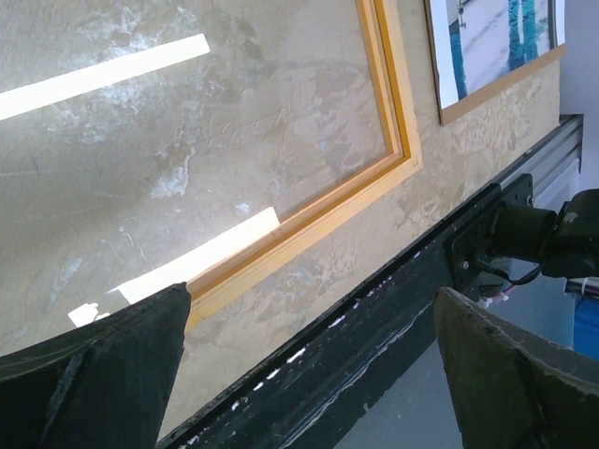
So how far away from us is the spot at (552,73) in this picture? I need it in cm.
51.1 cm.
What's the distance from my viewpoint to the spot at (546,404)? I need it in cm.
6.8 cm.
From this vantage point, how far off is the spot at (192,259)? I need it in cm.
24.2 cm.
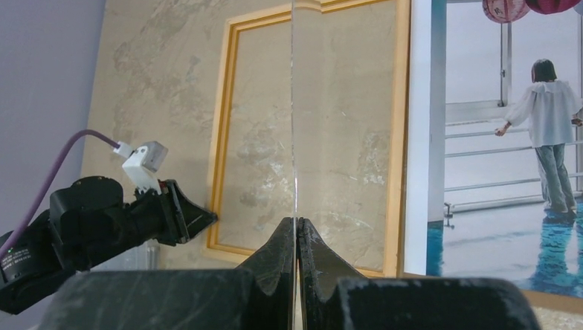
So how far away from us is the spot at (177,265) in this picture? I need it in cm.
61.2 cm.
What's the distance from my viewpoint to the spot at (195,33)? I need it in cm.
67.2 cm.
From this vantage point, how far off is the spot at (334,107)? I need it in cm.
49.7 cm.
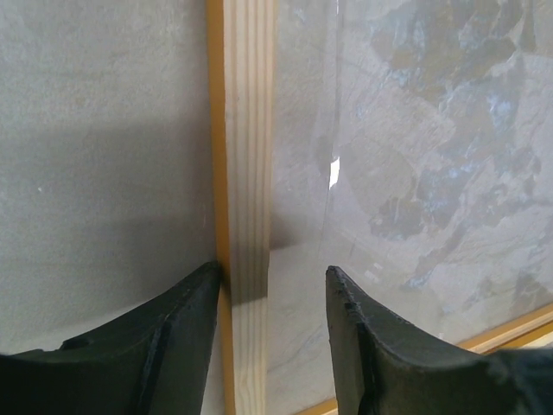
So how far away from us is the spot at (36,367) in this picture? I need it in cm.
4.2 cm.
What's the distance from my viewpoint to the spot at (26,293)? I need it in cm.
12.5 cm.
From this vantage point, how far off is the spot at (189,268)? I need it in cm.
14.6 cm.
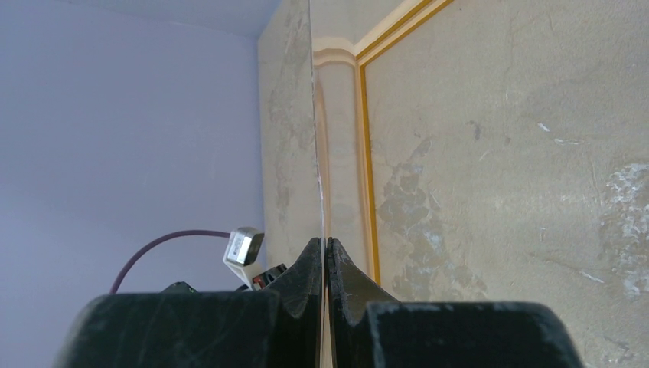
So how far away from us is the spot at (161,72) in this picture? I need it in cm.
75.2 cm.
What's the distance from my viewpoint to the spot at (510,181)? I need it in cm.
24.6 cm.
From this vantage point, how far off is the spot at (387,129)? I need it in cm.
37.6 cm.
